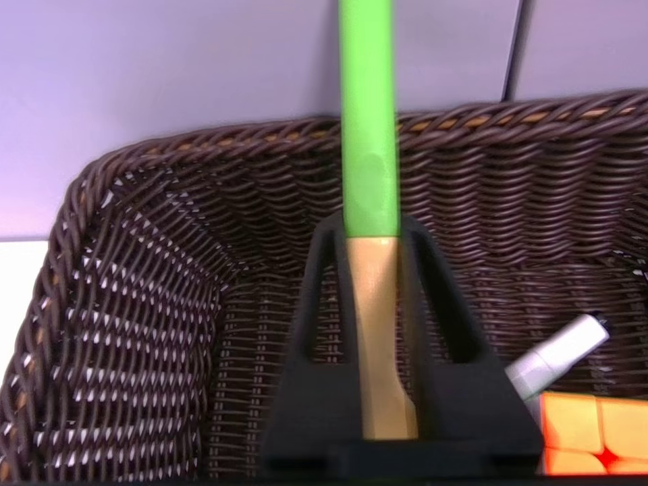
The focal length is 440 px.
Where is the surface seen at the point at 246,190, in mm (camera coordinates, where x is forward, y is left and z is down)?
(208, 37, -25)

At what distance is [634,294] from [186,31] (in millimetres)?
238

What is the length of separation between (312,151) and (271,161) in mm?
20

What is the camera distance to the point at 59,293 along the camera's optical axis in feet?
0.575

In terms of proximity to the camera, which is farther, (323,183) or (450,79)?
(323,183)

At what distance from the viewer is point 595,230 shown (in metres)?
0.211

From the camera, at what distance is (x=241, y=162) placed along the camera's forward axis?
0.632 ft

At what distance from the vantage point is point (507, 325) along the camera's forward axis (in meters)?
0.223

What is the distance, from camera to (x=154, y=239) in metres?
0.217

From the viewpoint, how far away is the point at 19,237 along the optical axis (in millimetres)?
344

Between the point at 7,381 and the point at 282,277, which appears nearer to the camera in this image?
the point at 7,381

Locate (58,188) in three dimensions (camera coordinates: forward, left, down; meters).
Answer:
(0.272, 0.165, -0.034)

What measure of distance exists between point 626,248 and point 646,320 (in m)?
0.036

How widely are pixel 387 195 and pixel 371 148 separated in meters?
0.013

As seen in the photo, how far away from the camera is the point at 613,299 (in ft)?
0.708

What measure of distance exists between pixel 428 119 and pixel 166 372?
174 millimetres

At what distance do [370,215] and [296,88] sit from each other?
3.39 inches

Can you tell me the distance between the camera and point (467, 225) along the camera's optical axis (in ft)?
0.699

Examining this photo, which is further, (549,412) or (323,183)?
(323,183)

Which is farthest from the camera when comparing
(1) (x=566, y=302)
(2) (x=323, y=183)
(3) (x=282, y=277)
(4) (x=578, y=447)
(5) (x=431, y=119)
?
(3) (x=282, y=277)

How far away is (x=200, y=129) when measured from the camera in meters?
0.206

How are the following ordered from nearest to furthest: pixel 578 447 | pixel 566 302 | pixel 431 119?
pixel 578 447 < pixel 431 119 < pixel 566 302

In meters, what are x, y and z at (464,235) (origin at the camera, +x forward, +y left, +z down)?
(0.219, -0.071, -0.004)
